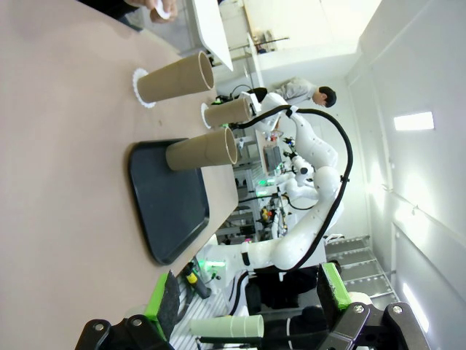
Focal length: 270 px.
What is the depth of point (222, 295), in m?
1.182
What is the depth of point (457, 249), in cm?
197.1
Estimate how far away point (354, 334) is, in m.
0.076
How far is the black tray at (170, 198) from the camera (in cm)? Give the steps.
Real size ≈ 26.2 cm
Edges: (157, 141), (182, 250)
Apparent size = √((182 − 157)² + (250 − 141)²) = 112 px
Distance from the camera = focal length × real size / apparent size = 270 × 26.2 / 112 = 63.2 cm
